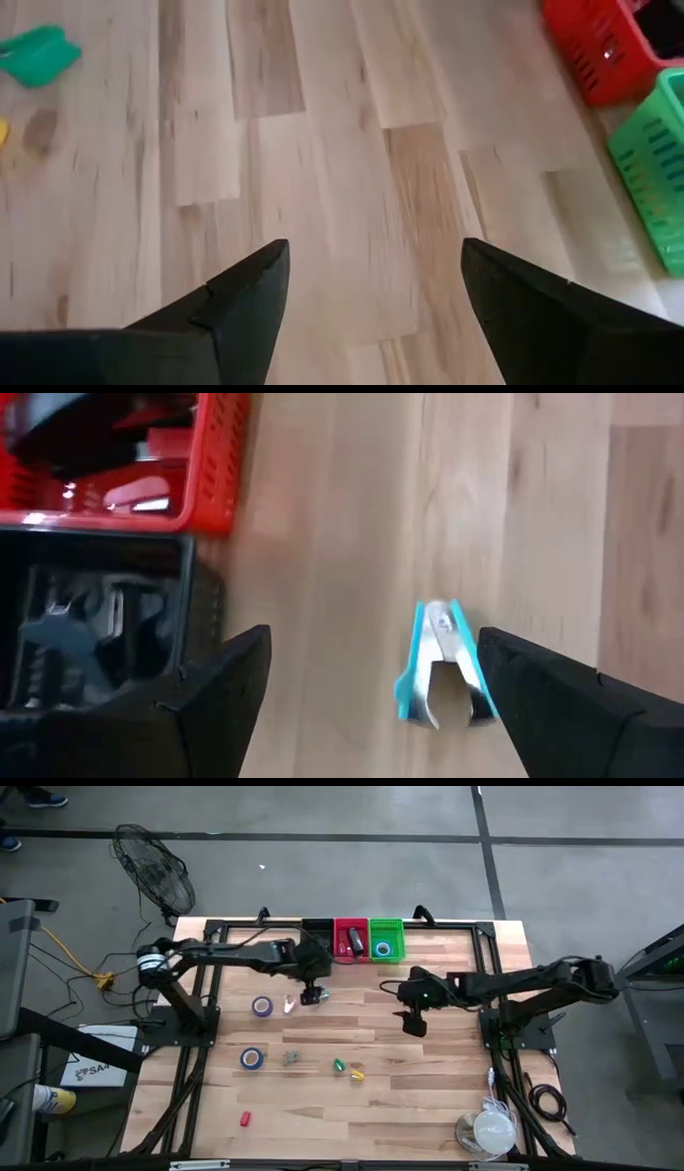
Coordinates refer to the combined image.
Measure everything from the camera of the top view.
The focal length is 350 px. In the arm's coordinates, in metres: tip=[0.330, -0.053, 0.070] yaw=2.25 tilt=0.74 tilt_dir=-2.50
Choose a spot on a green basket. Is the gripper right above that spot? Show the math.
Green basket: at (657, 170)
Spot straight below the gripper: (362, 284)
Offset right in the image ≈ 0.160 m
Offset up in the image ≈ 0.058 m
Image right, in the arm's axes = (cos(yaw), sin(yaw)) = (cos(2.25), sin(2.25)) = (-0.628, 0.778)
Image up, in the arm's axes = (-sin(yaw), cos(yaw)) = (-0.778, -0.628)
Move = offset right × image right + offset up × image up = 0.160 × (-0.628, 0.778) + 0.058 × (-0.778, -0.628) = (-0.146, 0.088) m
Goal = tip + move = (0.330, -0.053) + (-0.146, 0.088) = (0.184, 0.035) m
Distance to move = √((-0.146)² + 0.088²) = 0.170 m
Lined up (within 0.02 m)? 0.170 ≥ 0.02, so no
